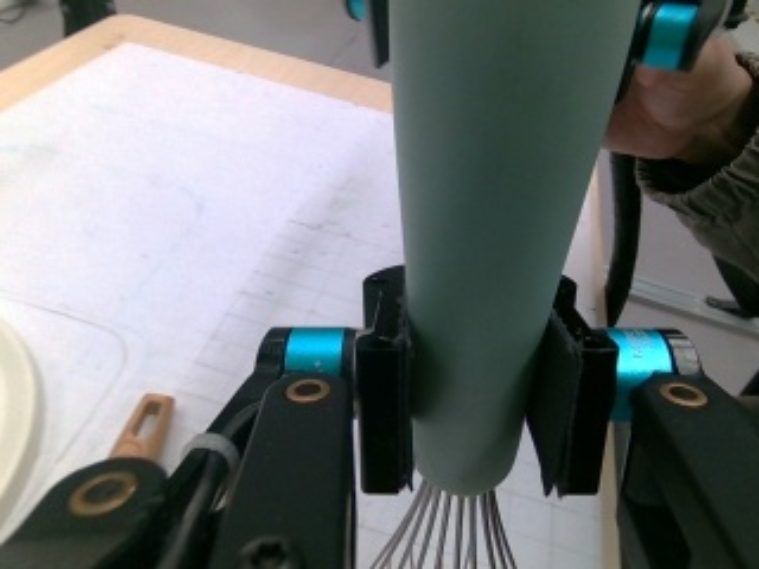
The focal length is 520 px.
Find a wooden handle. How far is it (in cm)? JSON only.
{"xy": [141, 439], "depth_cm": 24.6}
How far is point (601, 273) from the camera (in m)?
0.419
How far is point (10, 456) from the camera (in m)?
0.236
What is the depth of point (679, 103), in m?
0.237
